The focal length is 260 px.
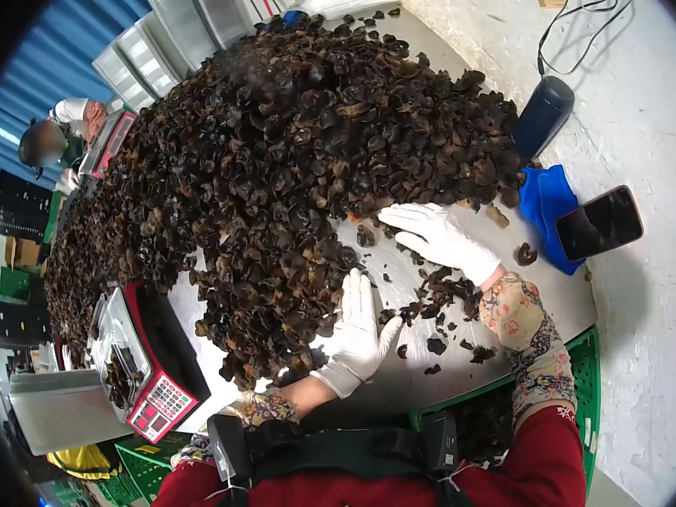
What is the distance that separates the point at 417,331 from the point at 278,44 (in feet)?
2.310

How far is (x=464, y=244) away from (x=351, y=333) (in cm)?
20.2

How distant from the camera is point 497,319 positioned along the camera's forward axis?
30.0cm

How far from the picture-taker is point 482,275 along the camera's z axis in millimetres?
316

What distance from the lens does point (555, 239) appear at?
312mm

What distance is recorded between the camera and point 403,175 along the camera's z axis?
1.267 feet

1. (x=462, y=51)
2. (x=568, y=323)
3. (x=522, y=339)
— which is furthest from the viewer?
(x=462, y=51)

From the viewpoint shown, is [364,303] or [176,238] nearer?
[364,303]

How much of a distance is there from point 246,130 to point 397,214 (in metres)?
0.283

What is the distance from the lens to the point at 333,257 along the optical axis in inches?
16.17

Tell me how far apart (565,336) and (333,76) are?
0.601 meters

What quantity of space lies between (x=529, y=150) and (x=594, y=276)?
261 millimetres

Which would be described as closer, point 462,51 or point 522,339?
point 522,339

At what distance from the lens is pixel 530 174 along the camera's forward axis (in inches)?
12.80

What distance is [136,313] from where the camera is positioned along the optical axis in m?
0.425

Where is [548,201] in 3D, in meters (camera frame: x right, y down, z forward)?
(0.334, -0.086, 0.307)

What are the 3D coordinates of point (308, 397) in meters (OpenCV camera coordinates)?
(-0.041, 0.188, 0.302)

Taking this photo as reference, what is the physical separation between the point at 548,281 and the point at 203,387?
66.8 centimetres

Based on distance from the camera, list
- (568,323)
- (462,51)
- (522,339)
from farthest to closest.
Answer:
(462,51)
(568,323)
(522,339)

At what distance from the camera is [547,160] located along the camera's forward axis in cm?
33.7

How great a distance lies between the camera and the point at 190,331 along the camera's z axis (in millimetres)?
472

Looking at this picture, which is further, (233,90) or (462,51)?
(462,51)

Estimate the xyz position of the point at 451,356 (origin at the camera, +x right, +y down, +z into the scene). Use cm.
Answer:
(17.2, 15.9, 34.8)
